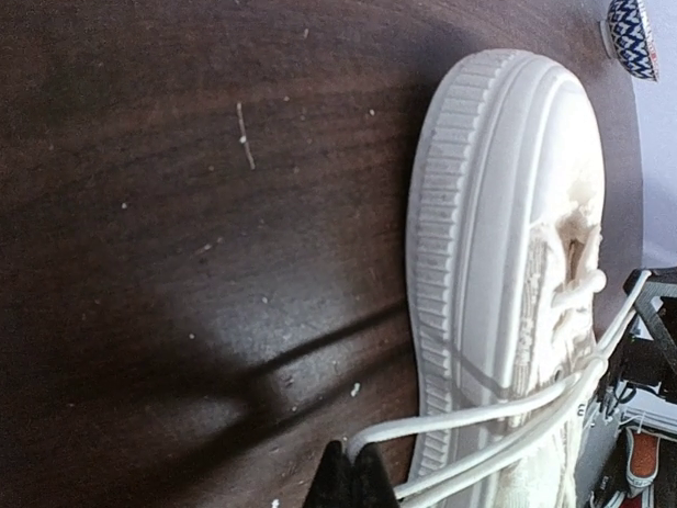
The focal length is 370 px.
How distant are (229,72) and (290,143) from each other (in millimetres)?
26

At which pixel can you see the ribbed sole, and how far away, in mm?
(439, 245), 112 mm

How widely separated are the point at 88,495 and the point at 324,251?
0.328 feet

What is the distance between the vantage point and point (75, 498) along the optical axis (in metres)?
0.067

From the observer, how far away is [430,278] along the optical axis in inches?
4.58

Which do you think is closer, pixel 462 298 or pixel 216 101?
pixel 216 101

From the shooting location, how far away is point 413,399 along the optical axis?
140 mm

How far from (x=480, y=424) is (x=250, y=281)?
0.087m

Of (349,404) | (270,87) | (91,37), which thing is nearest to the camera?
(91,37)

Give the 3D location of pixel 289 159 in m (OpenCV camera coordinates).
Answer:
(-0.014, -0.026, 0.100)

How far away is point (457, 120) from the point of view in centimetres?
10.7

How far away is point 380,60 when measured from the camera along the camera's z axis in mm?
116

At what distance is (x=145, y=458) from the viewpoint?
8.0cm

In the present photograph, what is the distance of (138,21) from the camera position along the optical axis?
0.233ft

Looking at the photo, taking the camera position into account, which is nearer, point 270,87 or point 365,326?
point 270,87

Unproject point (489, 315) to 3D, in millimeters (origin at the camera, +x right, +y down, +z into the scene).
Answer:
(44, 18, 101)

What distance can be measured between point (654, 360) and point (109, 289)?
21.34 inches

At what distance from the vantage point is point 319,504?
0.202ft
